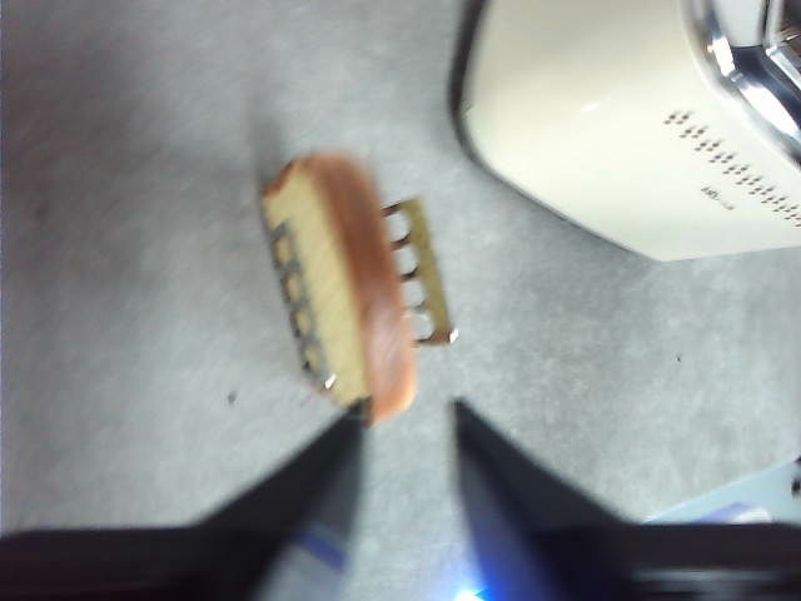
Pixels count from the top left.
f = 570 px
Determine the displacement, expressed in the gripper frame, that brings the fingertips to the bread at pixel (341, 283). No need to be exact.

Left by 3 centimetres; up by 0 centimetres; forward by 10 centimetres

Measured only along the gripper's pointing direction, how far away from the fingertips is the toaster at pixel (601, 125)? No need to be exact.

Approx. 20 centimetres

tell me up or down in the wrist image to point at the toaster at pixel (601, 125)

Up

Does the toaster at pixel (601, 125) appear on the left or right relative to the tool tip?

Right

